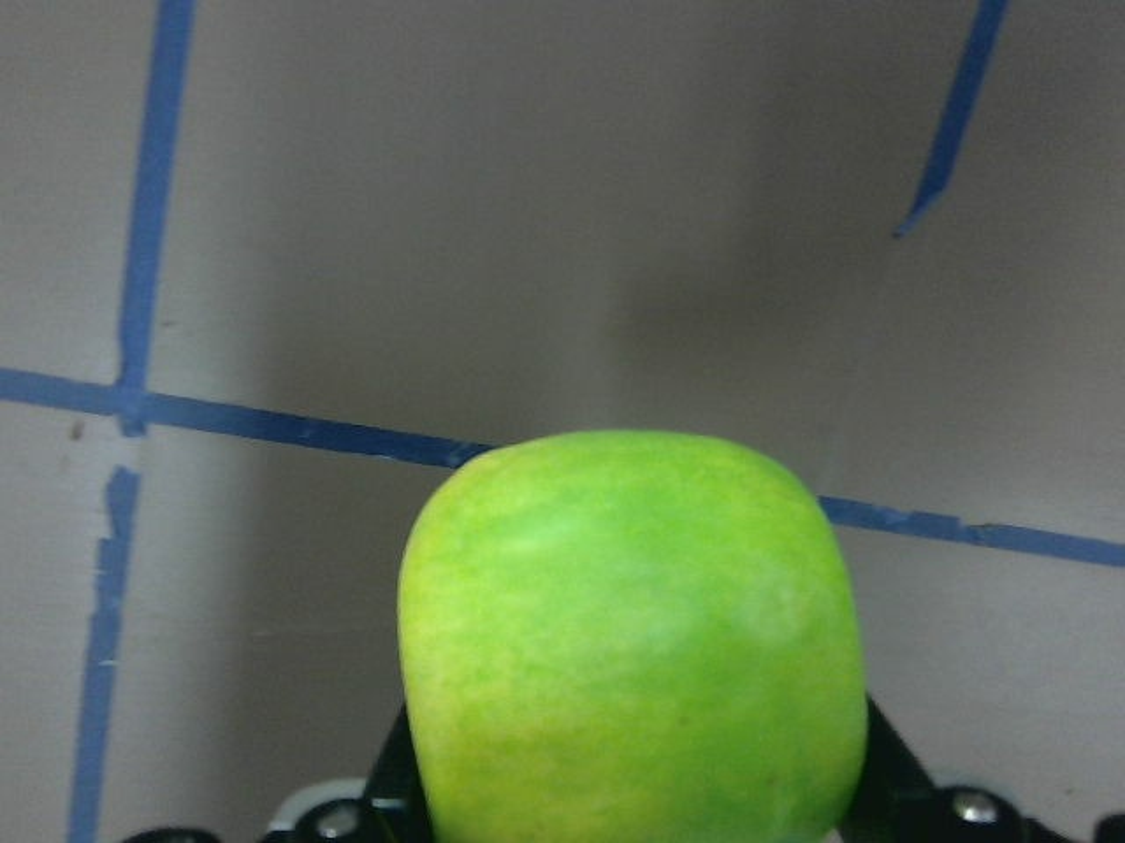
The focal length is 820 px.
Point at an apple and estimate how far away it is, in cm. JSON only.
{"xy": [630, 631], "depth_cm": 11.6}
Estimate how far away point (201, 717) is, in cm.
29.0
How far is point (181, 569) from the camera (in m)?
0.276
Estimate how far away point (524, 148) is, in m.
0.256
